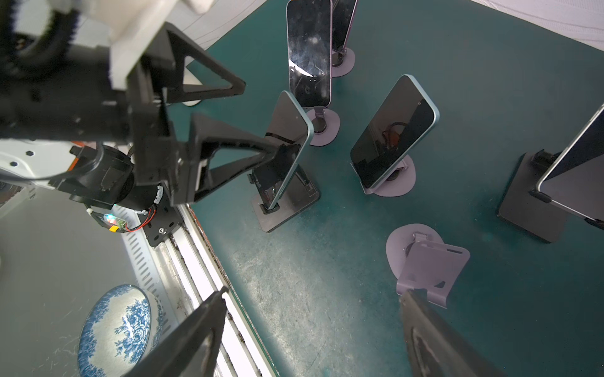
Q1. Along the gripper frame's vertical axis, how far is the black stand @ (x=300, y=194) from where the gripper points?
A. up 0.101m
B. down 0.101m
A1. B

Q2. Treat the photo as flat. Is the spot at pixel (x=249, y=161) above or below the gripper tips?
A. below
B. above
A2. B

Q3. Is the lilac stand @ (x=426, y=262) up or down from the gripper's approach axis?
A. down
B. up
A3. A

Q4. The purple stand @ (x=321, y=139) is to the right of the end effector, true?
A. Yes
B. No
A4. A

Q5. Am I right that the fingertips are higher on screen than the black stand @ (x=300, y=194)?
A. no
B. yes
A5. A

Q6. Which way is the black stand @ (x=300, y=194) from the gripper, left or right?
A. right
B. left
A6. B

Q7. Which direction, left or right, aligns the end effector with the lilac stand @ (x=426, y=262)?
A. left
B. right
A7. B

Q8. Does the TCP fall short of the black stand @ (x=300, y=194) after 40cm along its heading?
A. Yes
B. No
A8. B

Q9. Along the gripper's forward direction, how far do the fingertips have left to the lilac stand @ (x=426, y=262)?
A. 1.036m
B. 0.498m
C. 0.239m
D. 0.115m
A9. D

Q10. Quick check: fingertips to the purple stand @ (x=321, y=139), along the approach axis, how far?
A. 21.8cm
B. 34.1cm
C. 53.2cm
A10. B

